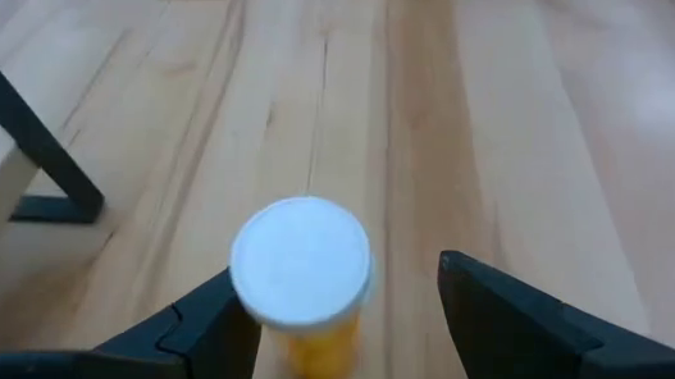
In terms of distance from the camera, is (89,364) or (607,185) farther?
(607,185)

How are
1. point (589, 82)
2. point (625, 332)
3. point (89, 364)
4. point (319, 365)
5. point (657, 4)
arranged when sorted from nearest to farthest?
point (89, 364)
point (625, 332)
point (319, 365)
point (589, 82)
point (657, 4)

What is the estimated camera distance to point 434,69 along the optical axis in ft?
0.66

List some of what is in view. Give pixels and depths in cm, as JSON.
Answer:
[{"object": "white cap", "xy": [300, 272], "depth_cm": 7.5}]

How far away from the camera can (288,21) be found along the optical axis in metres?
0.23

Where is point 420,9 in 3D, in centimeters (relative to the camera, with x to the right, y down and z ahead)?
(4.5, -9.9, 23.3)

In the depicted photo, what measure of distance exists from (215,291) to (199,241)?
76mm

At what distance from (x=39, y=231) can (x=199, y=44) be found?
4.87 inches

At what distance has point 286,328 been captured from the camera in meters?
0.07

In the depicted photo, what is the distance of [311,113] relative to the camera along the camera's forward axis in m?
0.19

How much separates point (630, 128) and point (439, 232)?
97 millimetres

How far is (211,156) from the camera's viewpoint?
0.17 metres

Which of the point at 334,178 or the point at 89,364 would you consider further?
the point at 334,178

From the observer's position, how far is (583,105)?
186mm

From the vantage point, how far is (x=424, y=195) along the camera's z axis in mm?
159

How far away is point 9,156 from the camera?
0.12 m

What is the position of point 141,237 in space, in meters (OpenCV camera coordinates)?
(-0.073, 0.018, 0.150)

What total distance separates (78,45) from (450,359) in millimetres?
244
